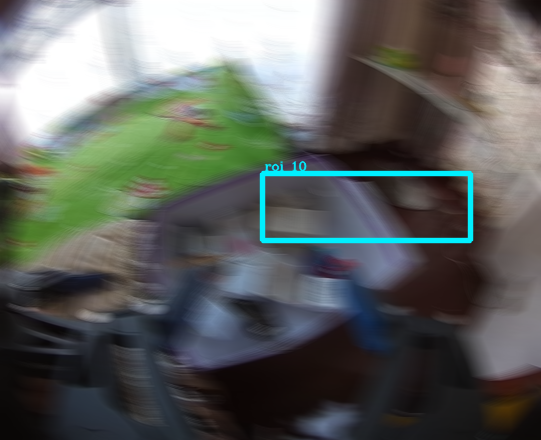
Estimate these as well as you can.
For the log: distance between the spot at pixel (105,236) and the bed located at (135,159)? 23.3 centimetres
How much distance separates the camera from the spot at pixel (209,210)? 34.2 centimetres
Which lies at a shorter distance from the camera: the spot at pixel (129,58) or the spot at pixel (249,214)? the spot at pixel (249,214)
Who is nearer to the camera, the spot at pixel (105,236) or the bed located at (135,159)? the spot at pixel (105,236)
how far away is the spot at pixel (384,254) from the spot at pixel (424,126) 135.3 centimetres
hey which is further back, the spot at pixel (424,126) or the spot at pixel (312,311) the spot at pixel (424,126)
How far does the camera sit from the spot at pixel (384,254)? 26.5 centimetres
